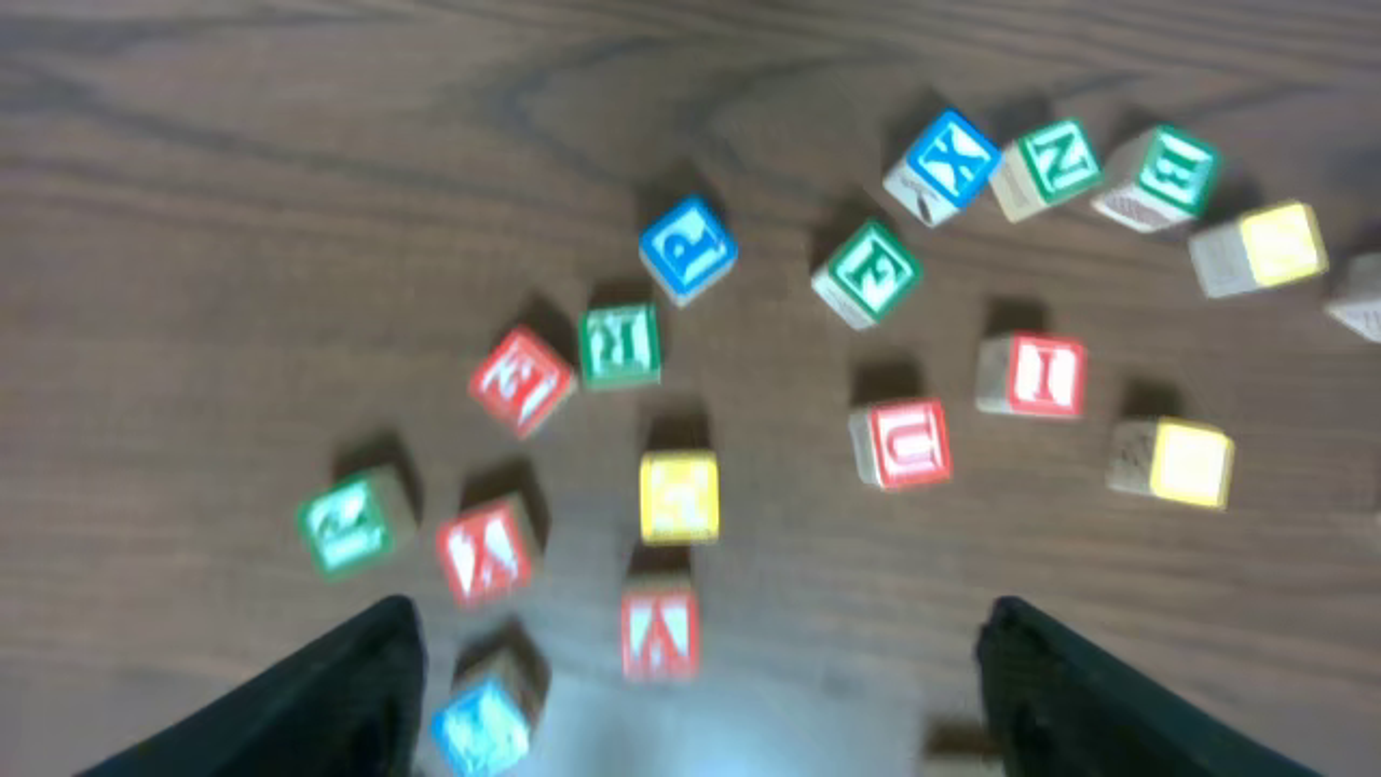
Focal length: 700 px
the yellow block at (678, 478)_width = 3 cm
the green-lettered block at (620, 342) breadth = 3 cm
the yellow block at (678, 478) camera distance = 27 cm
